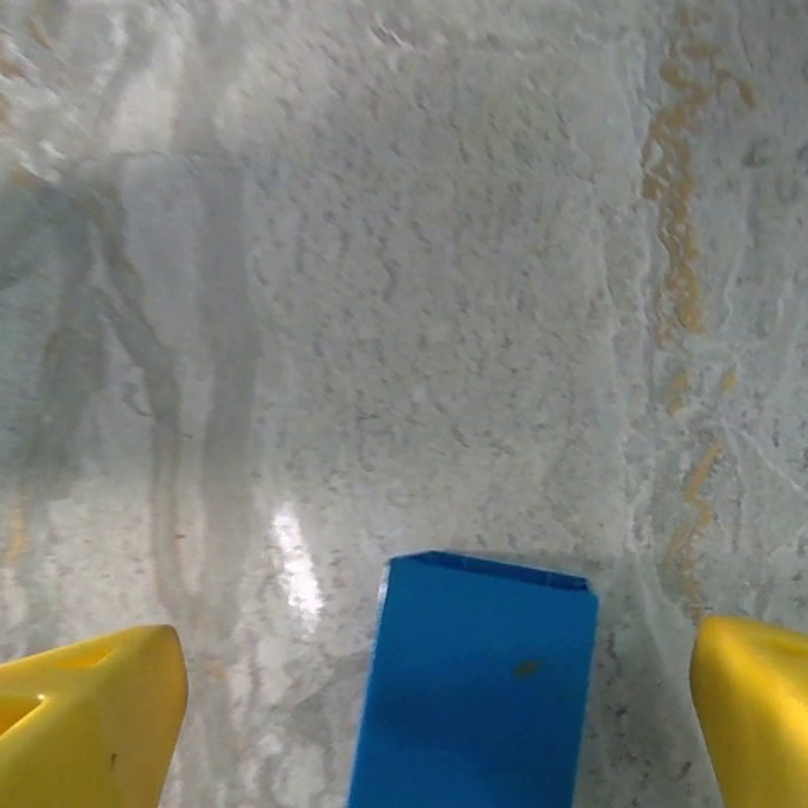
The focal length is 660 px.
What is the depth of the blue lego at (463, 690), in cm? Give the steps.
True size ≈ 3.1 cm
Endpoints: (370, 675), (586, 710)
Size in the image = √((586 - 370)² + (710 - 675)²) = 219 px
Distance = focal length · true size / size in the image = 660 · 3.1 / 219 = 9.3 cm
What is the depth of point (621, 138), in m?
0.137
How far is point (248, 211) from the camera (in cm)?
15.0
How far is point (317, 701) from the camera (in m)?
0.128
